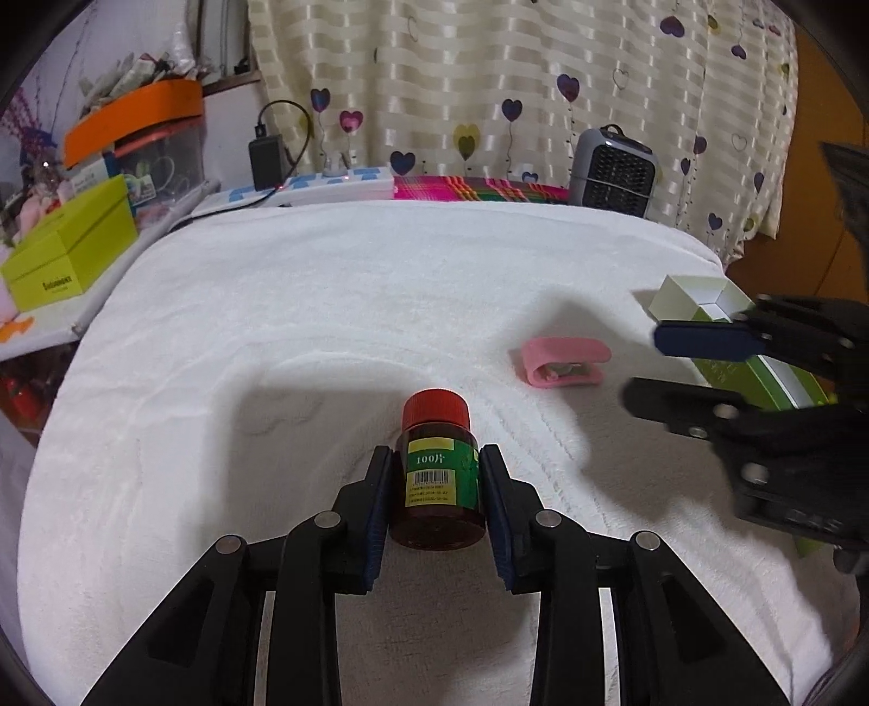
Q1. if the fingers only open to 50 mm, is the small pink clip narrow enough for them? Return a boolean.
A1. True

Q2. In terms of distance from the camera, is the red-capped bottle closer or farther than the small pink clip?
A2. closer

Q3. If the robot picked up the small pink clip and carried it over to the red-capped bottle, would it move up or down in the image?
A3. down

